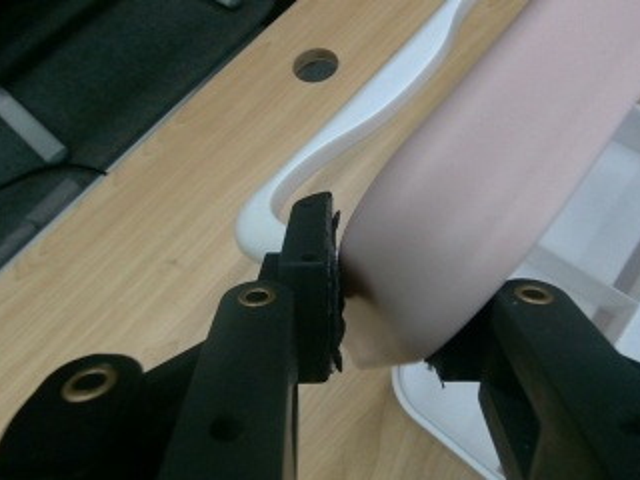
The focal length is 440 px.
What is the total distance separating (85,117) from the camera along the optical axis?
4.710 feet

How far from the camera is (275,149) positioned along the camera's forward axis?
0.430m

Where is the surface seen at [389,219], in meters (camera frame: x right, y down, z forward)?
(0.013, -0.004, 0.079)

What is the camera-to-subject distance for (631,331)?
0.215m

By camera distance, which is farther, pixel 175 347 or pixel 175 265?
pixel 175 265

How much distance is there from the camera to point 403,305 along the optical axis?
81mm

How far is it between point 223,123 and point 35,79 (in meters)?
1.474

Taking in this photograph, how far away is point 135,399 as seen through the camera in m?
0.062

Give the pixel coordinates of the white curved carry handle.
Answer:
(359, 111)

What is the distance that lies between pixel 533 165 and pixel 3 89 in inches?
73.09

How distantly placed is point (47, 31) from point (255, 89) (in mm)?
1618

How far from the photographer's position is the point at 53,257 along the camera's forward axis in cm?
41.6

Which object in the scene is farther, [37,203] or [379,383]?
[37,203]

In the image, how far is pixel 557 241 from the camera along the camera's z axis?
9.41 inches

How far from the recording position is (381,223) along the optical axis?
0.080 metres

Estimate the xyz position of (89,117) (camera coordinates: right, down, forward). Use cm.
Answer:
(-74.3, -39.7, 143.3)

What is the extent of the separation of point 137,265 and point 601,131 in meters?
0.392

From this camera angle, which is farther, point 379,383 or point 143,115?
point 143,115
